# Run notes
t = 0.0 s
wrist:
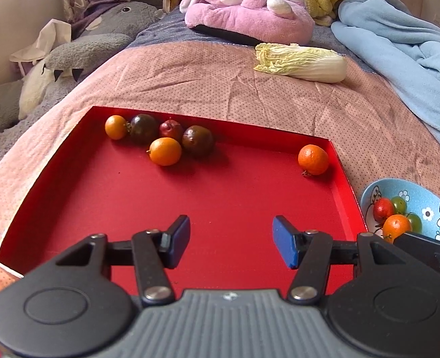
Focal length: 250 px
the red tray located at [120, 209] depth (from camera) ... 23.9 cm
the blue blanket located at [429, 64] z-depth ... 46.0 cm
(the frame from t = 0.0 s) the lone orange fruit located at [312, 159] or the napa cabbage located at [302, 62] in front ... The lone orange fruit
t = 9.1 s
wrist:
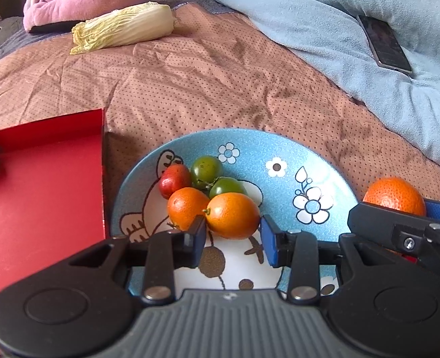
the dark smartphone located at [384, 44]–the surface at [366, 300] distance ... 48.6 cm
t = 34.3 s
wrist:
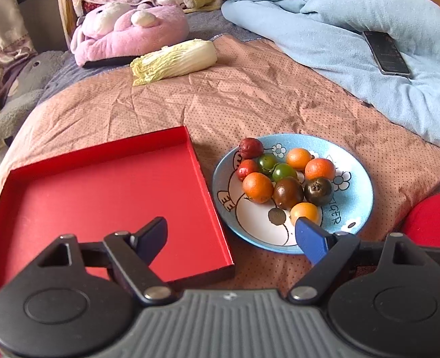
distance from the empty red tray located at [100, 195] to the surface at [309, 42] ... 53.4 cm
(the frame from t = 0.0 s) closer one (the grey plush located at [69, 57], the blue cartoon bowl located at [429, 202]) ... The blue cartoon bowl
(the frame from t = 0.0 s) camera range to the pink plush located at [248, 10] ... 53.4 cm
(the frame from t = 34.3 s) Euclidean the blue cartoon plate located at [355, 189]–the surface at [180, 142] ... 27.0 cm
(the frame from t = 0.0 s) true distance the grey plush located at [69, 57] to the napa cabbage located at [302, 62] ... 72.9 cm
